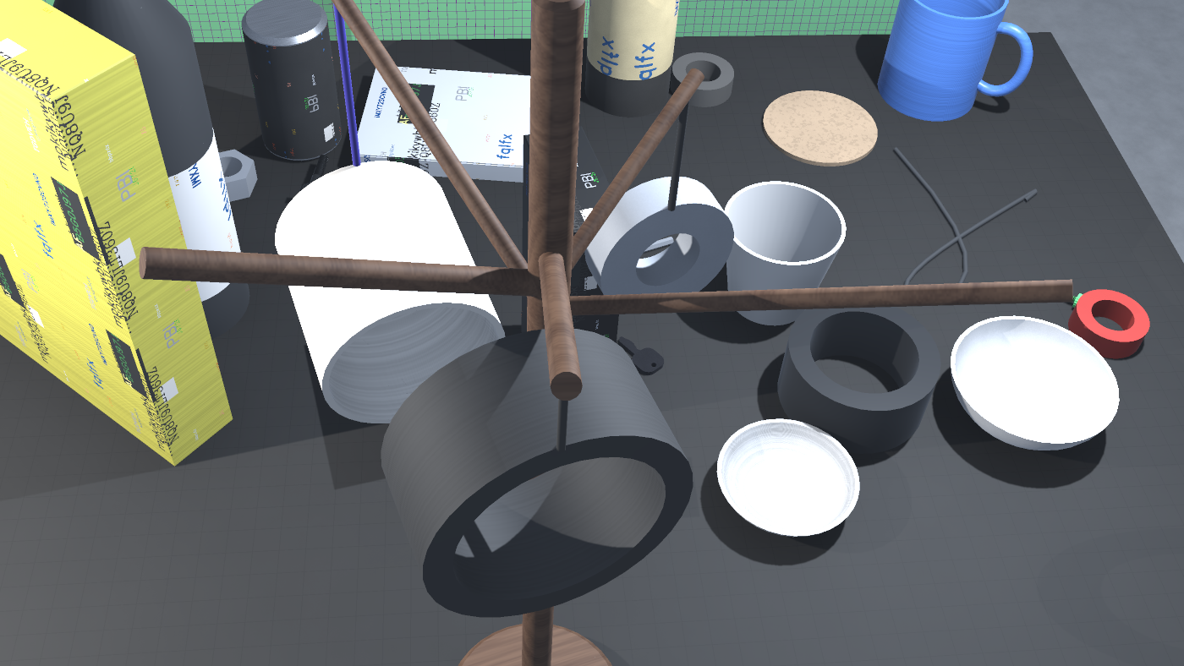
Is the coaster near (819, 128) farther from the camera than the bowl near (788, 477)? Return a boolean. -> True
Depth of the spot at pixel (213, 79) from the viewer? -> 1111 millimetres
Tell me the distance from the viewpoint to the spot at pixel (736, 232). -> 943 millimetres
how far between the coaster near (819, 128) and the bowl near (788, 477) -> 384 millimetres
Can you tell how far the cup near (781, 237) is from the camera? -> 963 millimetres
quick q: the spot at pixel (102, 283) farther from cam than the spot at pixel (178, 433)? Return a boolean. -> False
